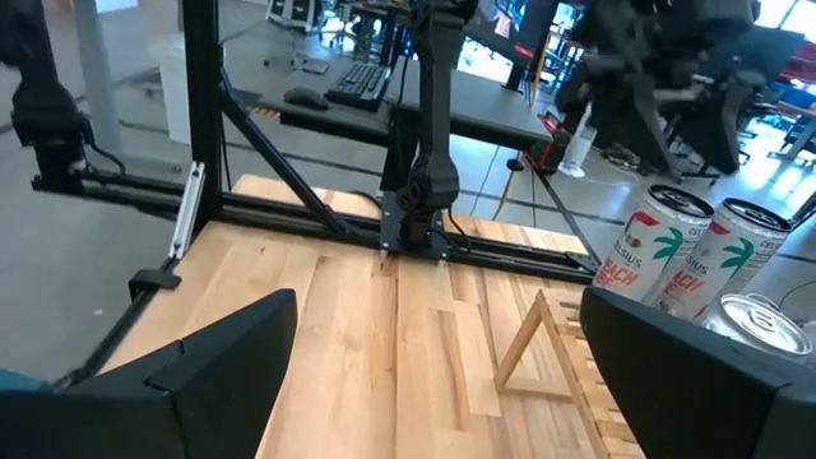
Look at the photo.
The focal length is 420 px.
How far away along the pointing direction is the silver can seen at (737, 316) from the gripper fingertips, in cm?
Close to 15.1 cm.

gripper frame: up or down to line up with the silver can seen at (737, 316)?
It's down.

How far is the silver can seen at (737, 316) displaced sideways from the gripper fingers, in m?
It's 0.221 m right.

